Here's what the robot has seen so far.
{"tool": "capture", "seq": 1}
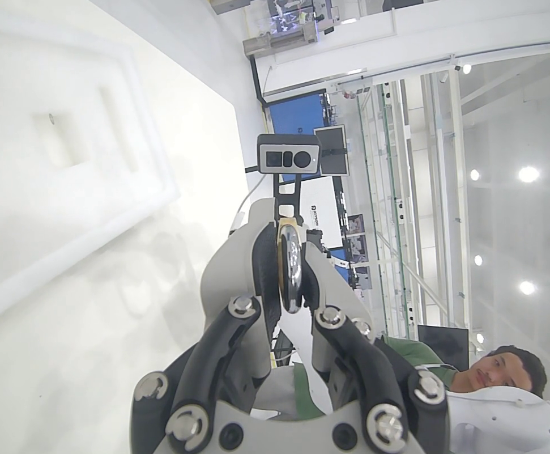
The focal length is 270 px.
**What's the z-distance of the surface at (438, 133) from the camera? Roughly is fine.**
Depth: 4.6m.

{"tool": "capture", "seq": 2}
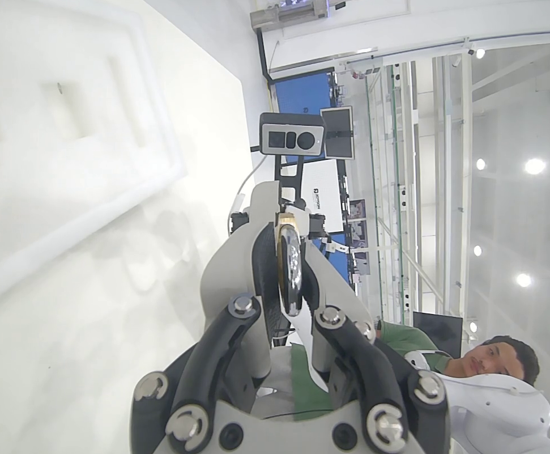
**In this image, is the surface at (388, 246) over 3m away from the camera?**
Yes

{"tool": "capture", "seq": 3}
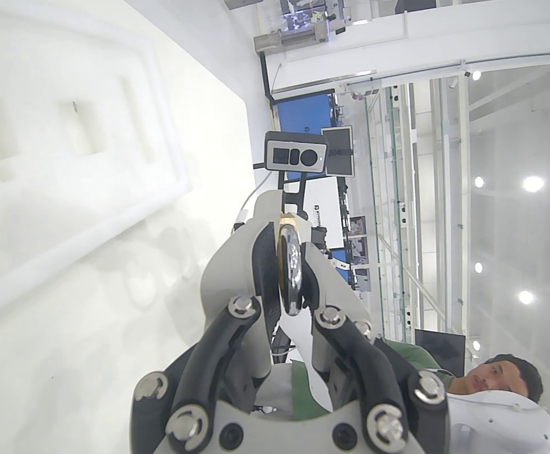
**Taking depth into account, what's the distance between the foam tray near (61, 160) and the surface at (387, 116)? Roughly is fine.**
Looks like 5.8m.

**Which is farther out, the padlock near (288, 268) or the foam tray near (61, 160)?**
The foam tray, I'd say.

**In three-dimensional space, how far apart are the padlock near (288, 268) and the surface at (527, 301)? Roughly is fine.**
Straight line: 5.1m.

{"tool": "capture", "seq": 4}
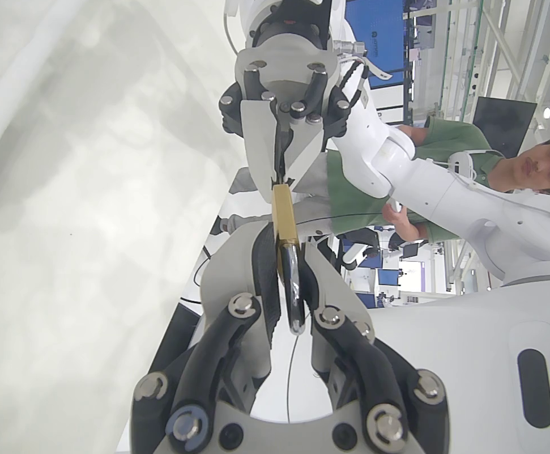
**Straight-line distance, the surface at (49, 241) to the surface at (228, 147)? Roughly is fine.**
Best guess: 0.3m.

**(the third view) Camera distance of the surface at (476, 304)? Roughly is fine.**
Depth: 4.6m.

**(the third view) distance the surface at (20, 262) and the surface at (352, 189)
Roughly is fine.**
roughly 5.9m

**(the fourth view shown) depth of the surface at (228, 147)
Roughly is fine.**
Around 0.5m.

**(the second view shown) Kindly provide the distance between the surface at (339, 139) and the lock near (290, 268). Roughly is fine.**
2.5m or so.

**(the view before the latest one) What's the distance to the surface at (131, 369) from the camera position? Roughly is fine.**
The depth is 0.3m.

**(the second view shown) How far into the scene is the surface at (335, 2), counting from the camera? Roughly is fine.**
Roughly 3.5m.

